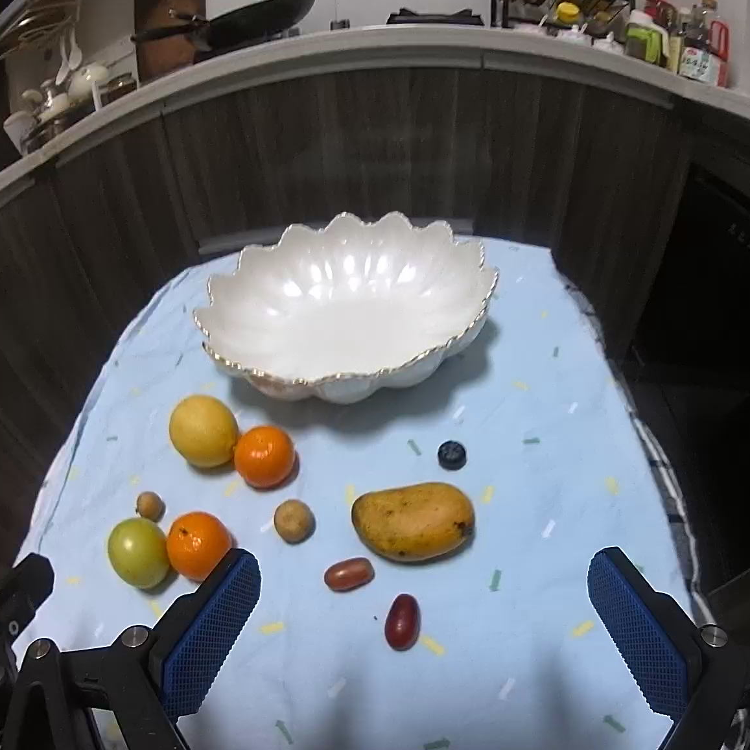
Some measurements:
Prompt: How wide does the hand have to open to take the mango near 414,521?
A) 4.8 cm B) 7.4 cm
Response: A)

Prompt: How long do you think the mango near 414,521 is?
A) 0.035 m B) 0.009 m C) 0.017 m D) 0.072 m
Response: D)

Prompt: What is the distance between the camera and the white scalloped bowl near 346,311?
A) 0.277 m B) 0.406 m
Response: B)

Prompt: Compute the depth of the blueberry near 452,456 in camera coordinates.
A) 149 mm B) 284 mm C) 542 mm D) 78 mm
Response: B)

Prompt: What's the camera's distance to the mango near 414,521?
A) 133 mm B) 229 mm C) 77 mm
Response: B)

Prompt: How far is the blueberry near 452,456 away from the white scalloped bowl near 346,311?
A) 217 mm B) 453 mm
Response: A)

